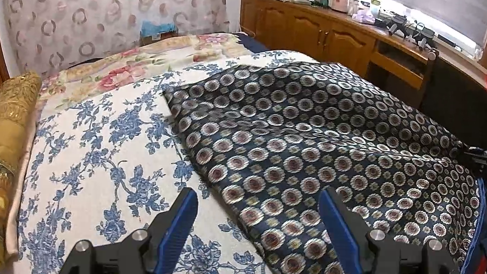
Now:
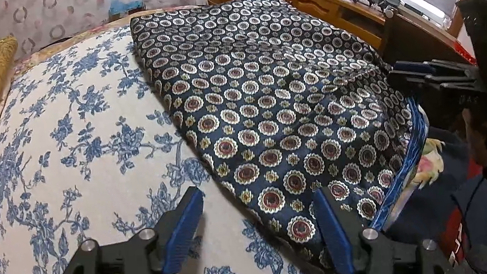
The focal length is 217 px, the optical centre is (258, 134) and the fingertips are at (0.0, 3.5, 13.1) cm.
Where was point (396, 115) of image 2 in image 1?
[465, 208]
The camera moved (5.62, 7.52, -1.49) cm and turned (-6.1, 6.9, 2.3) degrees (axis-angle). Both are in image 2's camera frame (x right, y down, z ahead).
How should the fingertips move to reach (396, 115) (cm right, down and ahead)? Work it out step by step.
Same point in image 1: (465, 208)
Lens distortion: too large to triangulate
Estimated depth: about 21.1 cm
Right of the camera: about 15.8 cm
Down from the camera: about -2.2 cm
From the fingertips = (right, down, depth) - fingertips = (15.8, -2.2, 21.1) - (0.0, 3.5, 13.1) = (15.8, -5.7, 8.0) cm
Between the fingers? no
